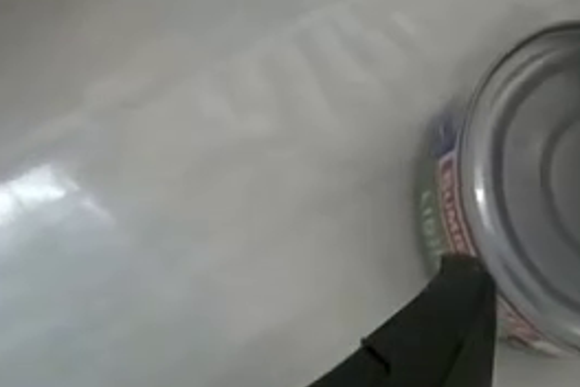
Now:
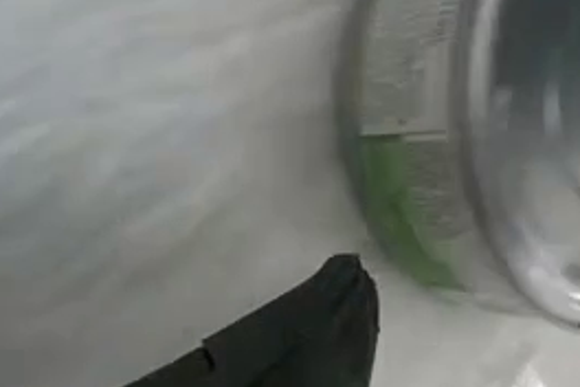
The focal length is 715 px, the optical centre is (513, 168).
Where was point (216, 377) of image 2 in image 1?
on the gripper
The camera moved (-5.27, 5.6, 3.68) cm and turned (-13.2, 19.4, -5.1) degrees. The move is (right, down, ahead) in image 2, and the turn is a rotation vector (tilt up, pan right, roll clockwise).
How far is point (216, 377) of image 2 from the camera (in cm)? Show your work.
In image 1: it moves with the camera, so can't triangulate
Depth by eye ≈ 6.7 cm
